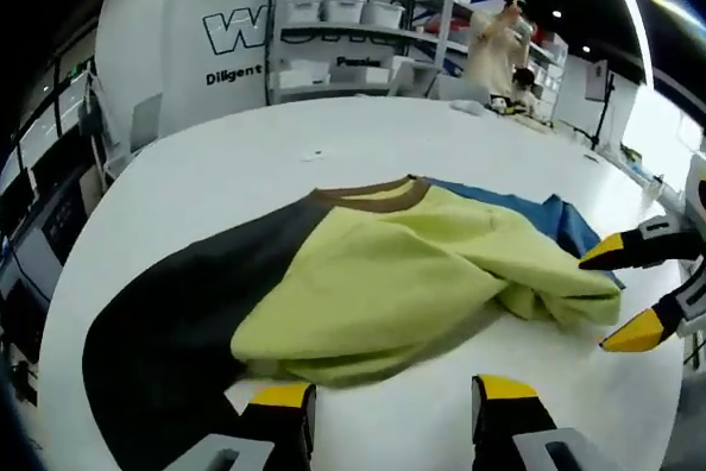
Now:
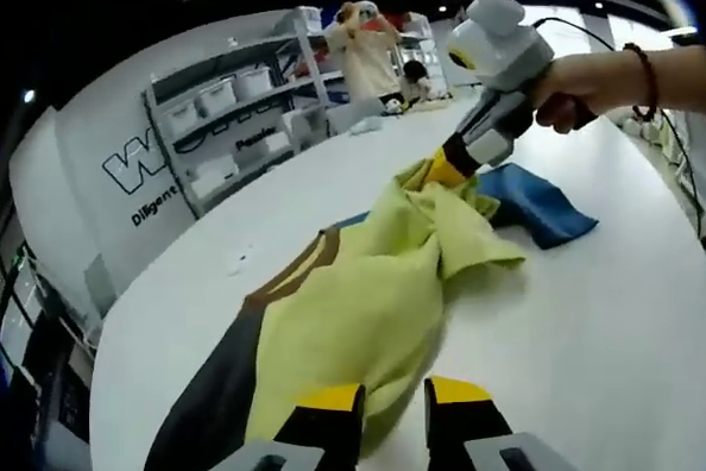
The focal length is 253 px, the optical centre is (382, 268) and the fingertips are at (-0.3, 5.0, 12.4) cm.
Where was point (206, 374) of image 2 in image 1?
[251, 229]
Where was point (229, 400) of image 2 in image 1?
[265, 262]
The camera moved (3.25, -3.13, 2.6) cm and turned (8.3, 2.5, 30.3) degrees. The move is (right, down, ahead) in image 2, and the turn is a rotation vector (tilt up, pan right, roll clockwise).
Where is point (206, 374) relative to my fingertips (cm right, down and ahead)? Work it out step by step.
Match in image 1: (251, 229)
Lens distortion: too large to triangulate
Depth ≈ 16.8 cm
Right of the camera ≈ -15.5 cm
Down from the camera ≈ 9.3 cm
From the fingertips = (right, down, depth) - fingertips = (-15.5, 9.3, 16.8) - (-0.3, 5.0, 12.4) = (-15.2, 4.3, 4.4) cm
Between the fingers? no
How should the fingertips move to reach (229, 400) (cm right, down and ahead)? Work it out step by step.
Match in image 1: (265, 262)
Lens distortion: too large to triangulate
Depth ≈ 14.3 cm
Right of the camera ≈ -11.3 cm
Down from the camera ≈ 9.7 cm
From the fingertips = (right, down, depth) - fingertips = (-11.3, 9.7, 14.3) - (-0.3, 5.0, 12.4) = (-11.0, 4.7, 1.9) cm
Between the fingers? no
